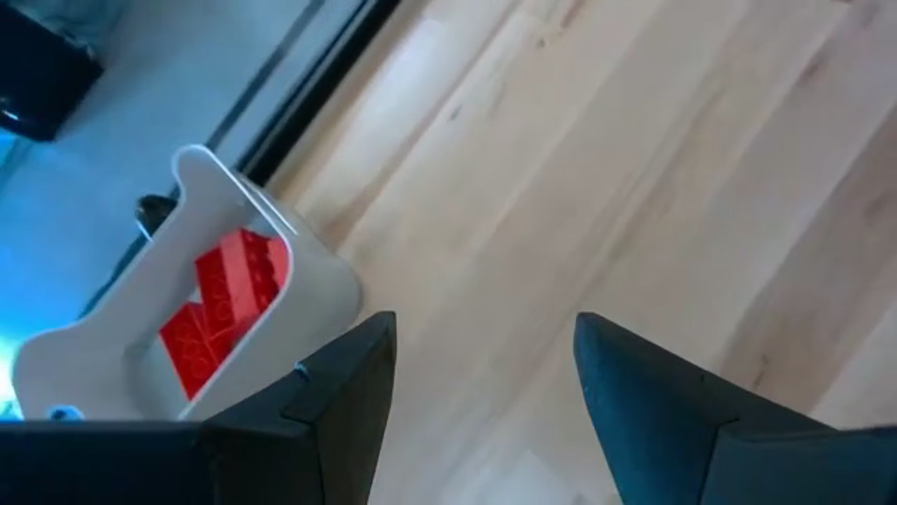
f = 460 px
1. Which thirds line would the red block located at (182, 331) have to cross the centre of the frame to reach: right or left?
Right.
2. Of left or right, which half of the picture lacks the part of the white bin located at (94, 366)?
Right.
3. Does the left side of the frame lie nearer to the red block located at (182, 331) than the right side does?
Yes.
